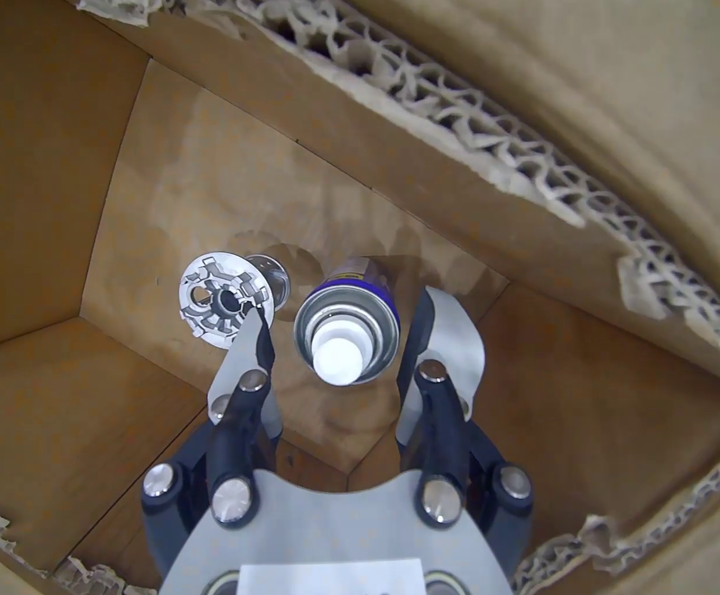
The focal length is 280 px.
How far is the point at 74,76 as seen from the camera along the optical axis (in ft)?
0.45

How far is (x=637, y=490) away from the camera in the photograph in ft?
0.24

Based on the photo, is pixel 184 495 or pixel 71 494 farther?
pixel 71 494

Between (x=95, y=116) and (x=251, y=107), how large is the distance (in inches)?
4.22

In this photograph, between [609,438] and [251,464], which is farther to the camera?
[609,438]

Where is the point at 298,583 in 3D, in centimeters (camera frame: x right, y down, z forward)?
(-1.0, 4.9, 4.6)

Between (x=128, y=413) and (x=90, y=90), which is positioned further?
(x=128, y=413)

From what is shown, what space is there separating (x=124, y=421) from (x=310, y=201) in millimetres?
199

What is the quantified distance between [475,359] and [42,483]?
22.6cm

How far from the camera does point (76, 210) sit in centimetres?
18.4

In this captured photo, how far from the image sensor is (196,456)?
2.89 inches

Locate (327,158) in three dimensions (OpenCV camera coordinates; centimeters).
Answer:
(-2.1, -8.5, 17.2)

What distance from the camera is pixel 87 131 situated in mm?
161

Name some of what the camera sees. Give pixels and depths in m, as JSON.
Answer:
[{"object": "upright spray can", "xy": [349, 323], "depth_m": 0.094}, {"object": "silver metal spool", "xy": [226, 299], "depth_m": 0.160}]

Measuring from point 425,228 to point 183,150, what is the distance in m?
0.18

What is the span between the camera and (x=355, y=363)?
0.09 meters

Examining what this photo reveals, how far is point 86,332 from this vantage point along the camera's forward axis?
0.22 m

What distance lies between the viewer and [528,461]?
11.4 centimetres
